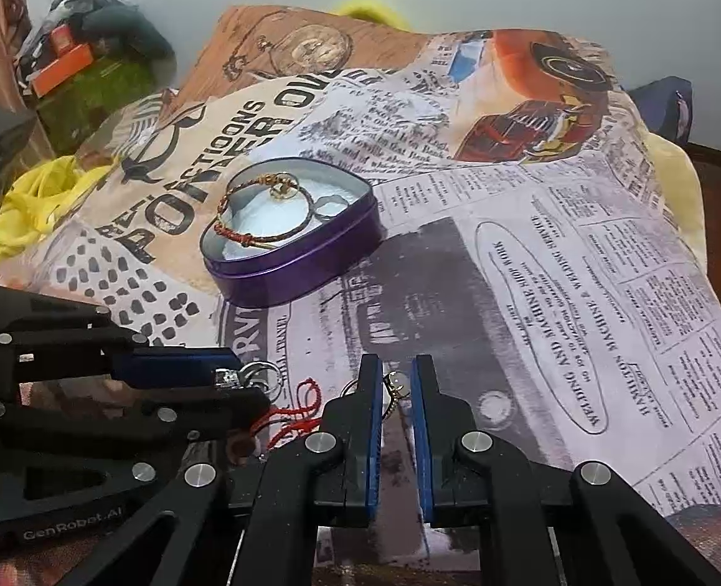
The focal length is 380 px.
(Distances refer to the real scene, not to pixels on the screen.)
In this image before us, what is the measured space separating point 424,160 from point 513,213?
0.099 m

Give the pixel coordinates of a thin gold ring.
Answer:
(395, 384)

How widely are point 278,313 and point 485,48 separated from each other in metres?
0.611

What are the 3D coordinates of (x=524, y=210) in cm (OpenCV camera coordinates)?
(9.9, -5.0, 21.4)

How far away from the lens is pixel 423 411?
92mm

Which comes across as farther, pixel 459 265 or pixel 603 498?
pixel 459 265

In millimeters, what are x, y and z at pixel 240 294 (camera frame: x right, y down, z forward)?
(-64, 1, 198)

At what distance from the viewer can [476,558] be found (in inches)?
3.93

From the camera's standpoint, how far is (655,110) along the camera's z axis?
878mm

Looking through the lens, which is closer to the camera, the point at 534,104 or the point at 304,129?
the point at 304,129

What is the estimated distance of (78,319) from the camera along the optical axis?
0.133m

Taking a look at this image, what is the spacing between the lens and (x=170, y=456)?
0.104 meters

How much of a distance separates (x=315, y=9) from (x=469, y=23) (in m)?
0.566

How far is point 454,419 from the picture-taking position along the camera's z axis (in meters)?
0.089

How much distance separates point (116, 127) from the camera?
923 millimetres

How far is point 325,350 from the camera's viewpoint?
0.570ft

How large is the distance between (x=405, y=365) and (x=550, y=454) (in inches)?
2.81

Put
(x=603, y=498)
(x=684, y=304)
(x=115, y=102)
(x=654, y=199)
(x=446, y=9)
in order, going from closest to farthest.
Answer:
(x=603, y=498)
(x=684, y=304)
(x=654, y=199)
(x=446, y=9)
(x=115, y=102)

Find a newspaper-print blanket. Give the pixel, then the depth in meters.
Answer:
(558, 297), 0.170 meters
